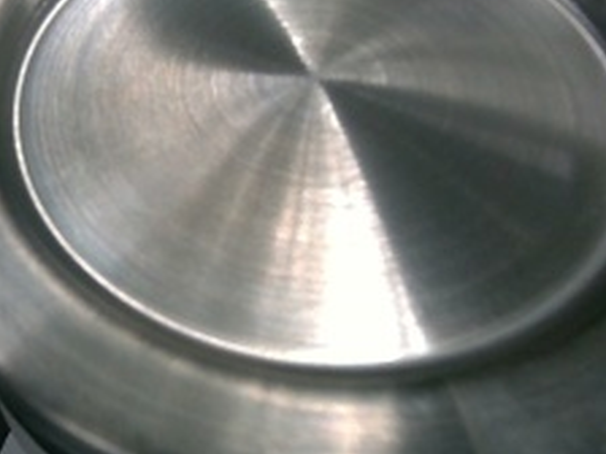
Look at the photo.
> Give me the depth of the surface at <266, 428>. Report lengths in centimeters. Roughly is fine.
Roughly 6 cm.
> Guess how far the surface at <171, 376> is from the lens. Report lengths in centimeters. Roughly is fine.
Roughly 6 cm.
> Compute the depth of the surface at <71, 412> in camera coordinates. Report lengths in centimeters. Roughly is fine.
Roughly 6 cm.
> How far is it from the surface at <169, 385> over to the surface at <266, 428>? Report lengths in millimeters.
Roughly 11 mm.
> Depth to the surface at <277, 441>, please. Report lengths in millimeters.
Roughly 57 mm.
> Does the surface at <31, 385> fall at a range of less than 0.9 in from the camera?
No.
